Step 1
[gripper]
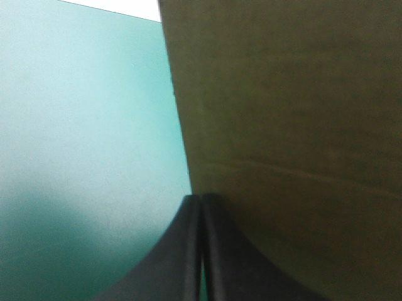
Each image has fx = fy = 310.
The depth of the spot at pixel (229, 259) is 7.4 centimetres.
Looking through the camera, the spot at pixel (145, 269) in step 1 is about 7.1 centimetres away.
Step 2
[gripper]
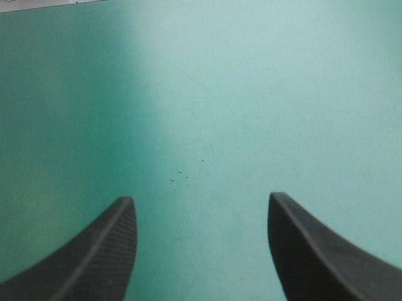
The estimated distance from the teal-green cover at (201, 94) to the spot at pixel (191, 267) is 22.5 centimetres.
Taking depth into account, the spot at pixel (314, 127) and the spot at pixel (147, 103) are 21.4 centimetres apart.
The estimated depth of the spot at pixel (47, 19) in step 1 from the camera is 52.2 centimetres.
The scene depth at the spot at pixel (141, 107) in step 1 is 57.9 centimetres.
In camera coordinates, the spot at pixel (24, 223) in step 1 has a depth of 33.2 centimetres.
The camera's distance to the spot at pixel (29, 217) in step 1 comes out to 34.0 centimetres.
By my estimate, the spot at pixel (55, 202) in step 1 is 37.0 centimetres from the camera.
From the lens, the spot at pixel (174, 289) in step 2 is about 26.9 centimetres away.
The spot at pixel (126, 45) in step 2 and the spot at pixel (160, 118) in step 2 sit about 17.0 centimetres from each other.
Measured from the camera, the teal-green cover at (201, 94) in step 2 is 42.1 centimetres away.
